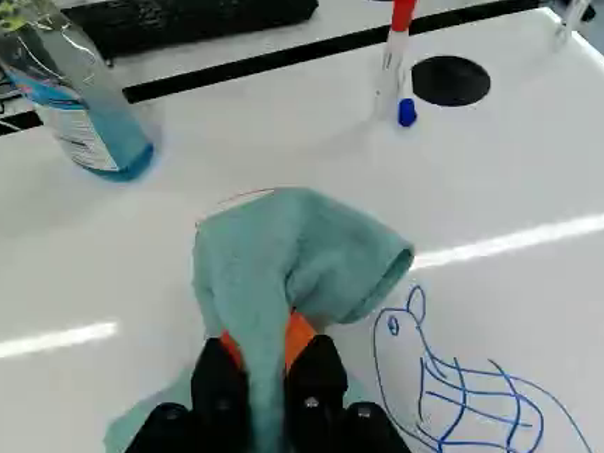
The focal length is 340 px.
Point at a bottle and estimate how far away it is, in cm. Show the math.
Location: (56, 66)
Edges: (6, 69), (69, 20)
Size in the image = sqrt((69 - 6)^2 + (69 - 20)^2) = 80 px
True size: about 6.6 cm
Depth = focal length * true size / size in the image = 340 * 6.6 / 80 = 28.1 cm
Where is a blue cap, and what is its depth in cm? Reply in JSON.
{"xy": [406, 107], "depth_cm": 35.6}
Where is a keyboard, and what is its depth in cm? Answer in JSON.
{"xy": [131, 24], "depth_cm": 44.6}
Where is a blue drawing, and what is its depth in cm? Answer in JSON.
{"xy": [490, 421], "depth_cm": 23.5}
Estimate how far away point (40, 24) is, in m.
0.26
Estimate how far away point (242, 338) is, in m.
0.13
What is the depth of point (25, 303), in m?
0.32
